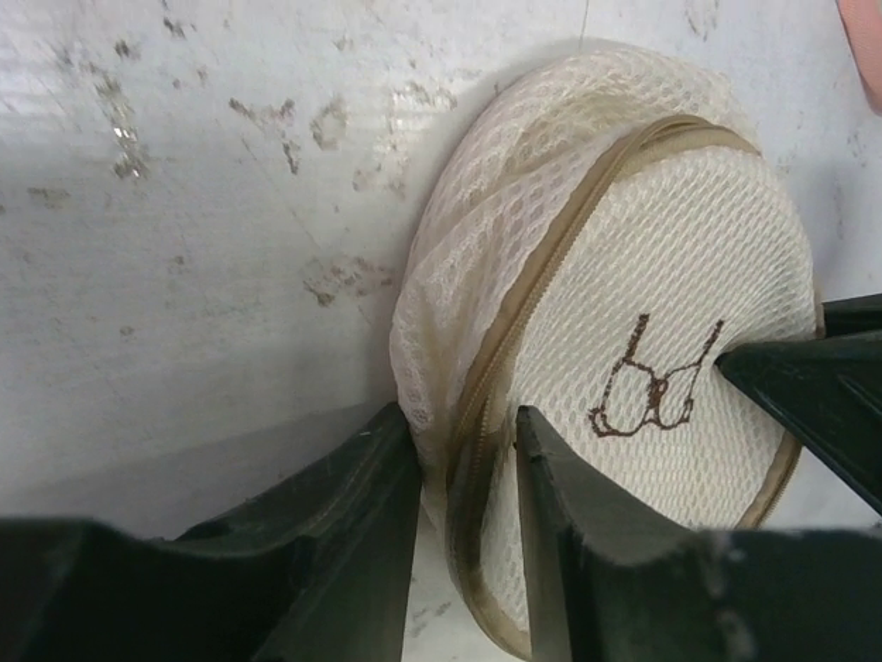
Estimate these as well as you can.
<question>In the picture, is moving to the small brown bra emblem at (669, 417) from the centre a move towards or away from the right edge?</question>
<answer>towards</answer>
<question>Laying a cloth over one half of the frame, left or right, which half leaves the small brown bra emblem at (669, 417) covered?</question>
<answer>right</answer>
